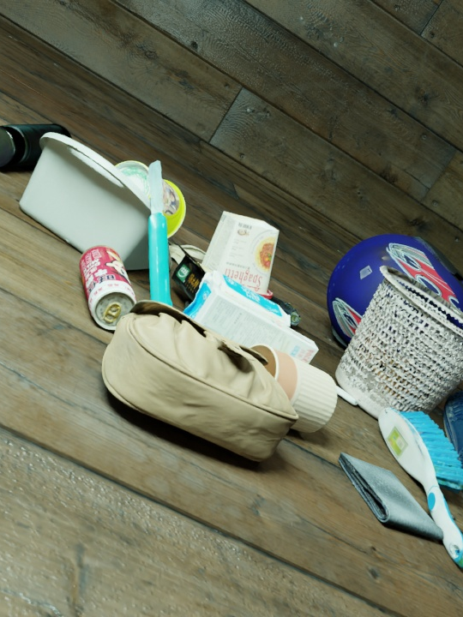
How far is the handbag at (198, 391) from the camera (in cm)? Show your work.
Edges: (112, 335), (286, 433)
Real size ≈ 20.2 cm
Size in the image = √((286 - 112)² + (433 - 335)²) = 200 px
Focal length ≈ 790 px
Distance = focal length × real size / size in the image = 790 × 20.2 / 200 = 79.8 cm
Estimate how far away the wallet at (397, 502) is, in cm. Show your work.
Edges: (340, 454), (442, 538)
Real size ≈ 15.6 cm
Size in the image = √((442 - 340)² + (538 - 454)²) = 132 px
Distance = focal length × real size / size in the image = 790 × 15.6 / 132 = 93.4 cm
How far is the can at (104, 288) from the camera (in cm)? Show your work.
Edges: (88, 249), (115, 329)
Real size ≈ 10.0 cm
Size in the image = √((115 - 88)² + (329 - 249)²) = 84 px
Distance = focal length × real size / size in the image = 790 × 10.0 / 84 = 94.0 cm
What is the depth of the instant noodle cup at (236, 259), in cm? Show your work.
Edges: (211, 239), (273, 263)
Real size ≈ 10.6 cm
Size in the image = √((273 - 211)² + (263 - 239)²) = 66 px
Distance = focal length × real size / size in the image = 790 × 10.6 / 66 = 126.9 cm
